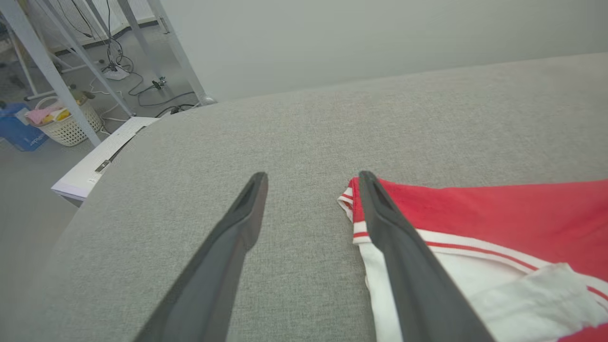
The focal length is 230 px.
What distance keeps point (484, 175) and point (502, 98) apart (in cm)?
15.1

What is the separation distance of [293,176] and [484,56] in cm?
62.4

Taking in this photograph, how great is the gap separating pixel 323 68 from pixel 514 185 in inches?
19.77

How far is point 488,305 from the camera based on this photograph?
140 millimetres

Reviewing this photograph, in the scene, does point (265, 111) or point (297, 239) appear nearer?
point (297, 239)

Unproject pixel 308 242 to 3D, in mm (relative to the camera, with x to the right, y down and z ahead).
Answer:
(4, 70, 203)

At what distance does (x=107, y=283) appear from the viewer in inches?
8.25

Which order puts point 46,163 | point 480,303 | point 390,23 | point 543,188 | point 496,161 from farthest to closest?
point 46,163, point 390,23, point 496,161, point 543,188, point 480,303

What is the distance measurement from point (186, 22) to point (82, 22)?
217.6cm

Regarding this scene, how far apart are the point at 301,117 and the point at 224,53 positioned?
15.02 inches

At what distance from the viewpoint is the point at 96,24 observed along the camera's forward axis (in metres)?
1.83

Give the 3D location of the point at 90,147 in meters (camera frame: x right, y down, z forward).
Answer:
(-1.044, -0.076, 1.096)

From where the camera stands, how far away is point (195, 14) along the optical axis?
0.52m

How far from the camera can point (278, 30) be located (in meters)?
0.54

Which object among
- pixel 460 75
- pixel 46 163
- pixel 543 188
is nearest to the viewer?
pixel 543 188

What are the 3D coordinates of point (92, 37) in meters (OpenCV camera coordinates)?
(-1.815, -1.079, 1.888)

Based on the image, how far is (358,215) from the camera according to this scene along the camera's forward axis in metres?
0.20

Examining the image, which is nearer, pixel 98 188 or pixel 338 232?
pixel 338 232

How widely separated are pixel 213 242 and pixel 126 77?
2085 millimetres

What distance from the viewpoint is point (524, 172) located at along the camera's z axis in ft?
0.71

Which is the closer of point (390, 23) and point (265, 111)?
point (265, 111)

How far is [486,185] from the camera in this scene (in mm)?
213

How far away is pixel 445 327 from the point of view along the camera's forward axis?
0.162 ft
